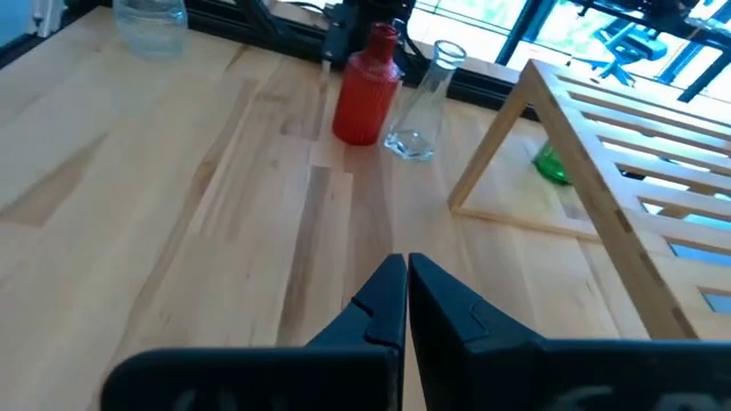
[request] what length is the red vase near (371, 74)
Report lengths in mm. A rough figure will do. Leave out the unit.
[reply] 132
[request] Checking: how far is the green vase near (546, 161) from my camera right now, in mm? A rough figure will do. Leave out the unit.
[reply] 498
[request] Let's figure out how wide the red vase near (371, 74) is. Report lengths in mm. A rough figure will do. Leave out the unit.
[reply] 55
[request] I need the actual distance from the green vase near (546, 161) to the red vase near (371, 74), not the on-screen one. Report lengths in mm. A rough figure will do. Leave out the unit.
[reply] 274
